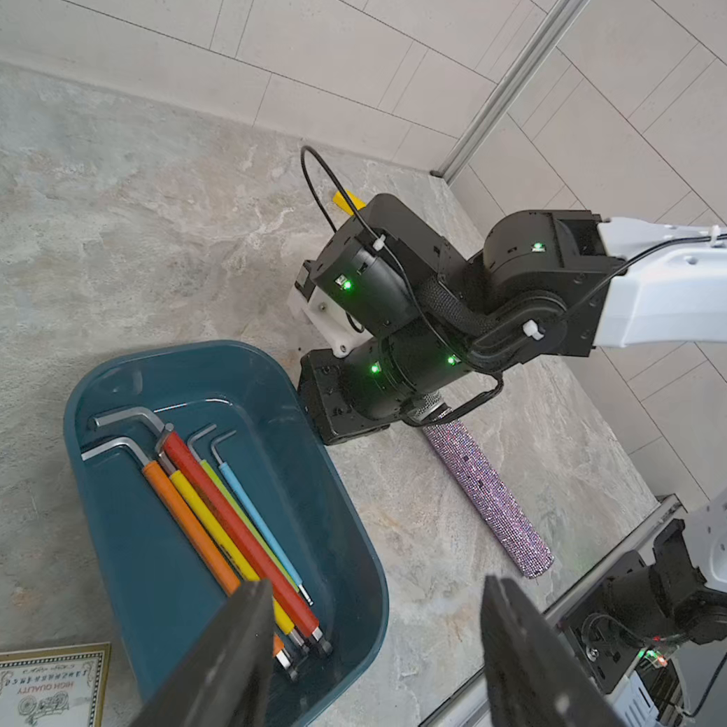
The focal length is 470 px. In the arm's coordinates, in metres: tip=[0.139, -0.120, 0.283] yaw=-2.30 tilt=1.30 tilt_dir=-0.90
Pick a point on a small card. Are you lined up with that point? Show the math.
Small card: at (42, 687)
Spot straight below the gripper: below the image
Gap right in the image ≈ -0.049 m
Gap up in the image ≈ 0.015 m
Image right, in the arm's axes = (cos(yaw), sin(yaw)) = (cos(-2.30), sin(-2.30)) = (-0.666, -0.746)
Image up, in the arm's axes = (-sin(yaw), cos(yaw)) = (0.746, -0.666)
Move = gap right * image right + gap up * image up = -0.049 * (-0.666, -0.746) + 0.015 * (0.746, -0.666) = (0.044, 0.027) m
Target = tip + move = (0.139, -0.120) + (0.044, 0.027) = (0.183, -0.093) m
Distance to move = sqrt(0.044^2 + 0.027^2) = 0.052 m
Lined up (within 0.02 m)? 0.052 >= 0.02, so no
